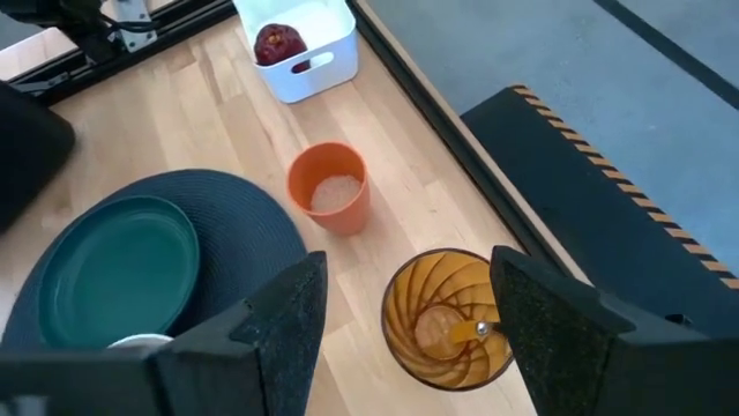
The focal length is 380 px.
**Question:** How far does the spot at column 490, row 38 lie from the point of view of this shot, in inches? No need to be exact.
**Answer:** 61 inches

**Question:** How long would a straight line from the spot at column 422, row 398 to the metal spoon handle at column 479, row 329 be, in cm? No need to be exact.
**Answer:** 13 centimetres

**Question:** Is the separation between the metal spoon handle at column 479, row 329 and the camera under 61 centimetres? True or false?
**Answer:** true

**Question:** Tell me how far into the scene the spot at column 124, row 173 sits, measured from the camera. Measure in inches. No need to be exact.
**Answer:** 21 inches

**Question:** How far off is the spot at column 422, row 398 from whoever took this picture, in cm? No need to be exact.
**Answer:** 37 centimetres

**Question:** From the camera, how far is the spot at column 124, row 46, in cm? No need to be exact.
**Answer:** 61 centimetres

